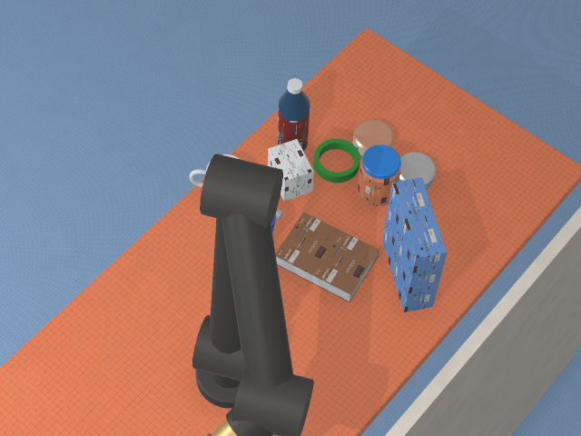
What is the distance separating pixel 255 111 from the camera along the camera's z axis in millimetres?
3482

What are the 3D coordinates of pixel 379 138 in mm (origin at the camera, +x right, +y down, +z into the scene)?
(188, -169, 2499)

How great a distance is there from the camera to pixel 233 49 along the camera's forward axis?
360.4 cm

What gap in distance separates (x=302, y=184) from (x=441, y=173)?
0.305 meters

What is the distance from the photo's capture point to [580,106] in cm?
351.6

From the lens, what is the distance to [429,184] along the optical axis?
246.3 cm

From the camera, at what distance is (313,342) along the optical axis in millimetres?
2283

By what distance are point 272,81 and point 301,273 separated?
1307 millimetres

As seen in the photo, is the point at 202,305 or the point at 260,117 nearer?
the point at 202,305

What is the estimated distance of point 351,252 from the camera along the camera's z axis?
2353mm

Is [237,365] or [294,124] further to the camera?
[294,124]

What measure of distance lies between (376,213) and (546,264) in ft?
2.401

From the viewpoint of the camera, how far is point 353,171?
8.094ft

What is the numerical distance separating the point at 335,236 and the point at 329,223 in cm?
6.2

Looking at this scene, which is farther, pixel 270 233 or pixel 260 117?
pixel 260 117

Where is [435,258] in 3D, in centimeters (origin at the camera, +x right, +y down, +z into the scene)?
(26.5, 7.4, 215.5)

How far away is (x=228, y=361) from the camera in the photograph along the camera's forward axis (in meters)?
2.090
